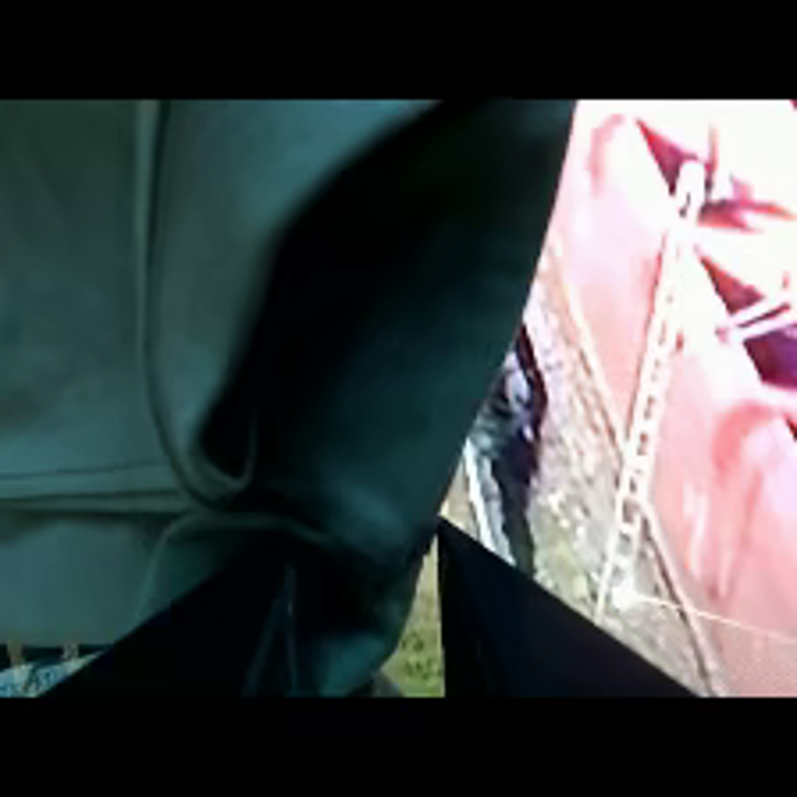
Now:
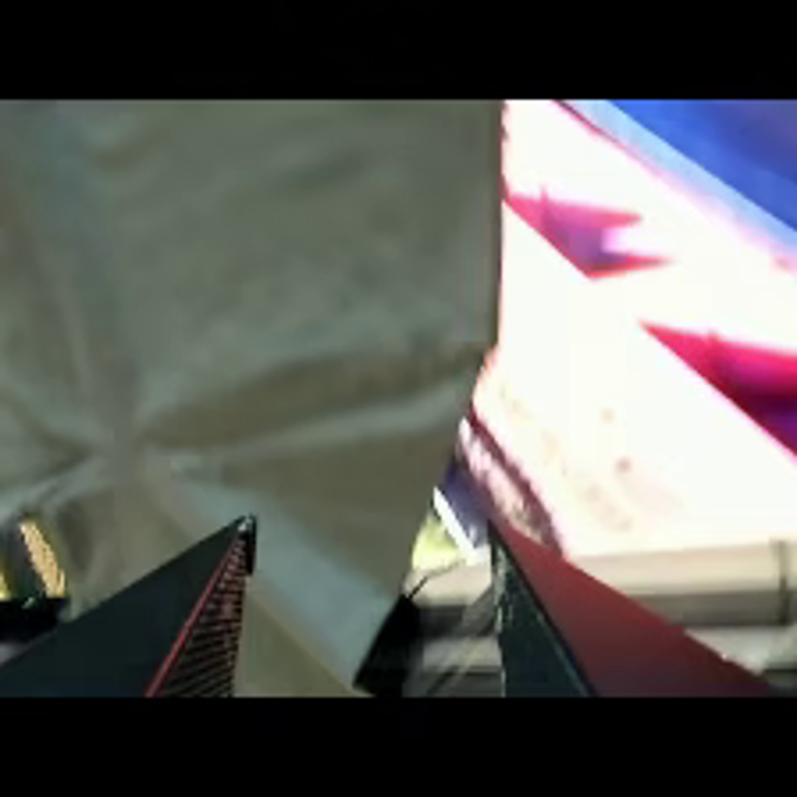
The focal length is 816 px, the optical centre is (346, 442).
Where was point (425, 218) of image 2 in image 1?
out of view
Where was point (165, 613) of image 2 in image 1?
on the gripper
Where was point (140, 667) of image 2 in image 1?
on the gripper
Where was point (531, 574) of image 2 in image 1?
on the gripper
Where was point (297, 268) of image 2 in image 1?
out of view
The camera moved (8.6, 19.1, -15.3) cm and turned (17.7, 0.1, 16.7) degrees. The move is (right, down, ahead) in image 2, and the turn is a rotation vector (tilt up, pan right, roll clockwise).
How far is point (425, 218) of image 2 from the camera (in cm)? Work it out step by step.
Match in image 1: out of view, so can't triangulate
Depth ≈ 28.1 cm
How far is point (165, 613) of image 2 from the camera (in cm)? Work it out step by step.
Match in image 1: it moves with the camera, so can't triangulate
Depth ≈ 12.0 cm
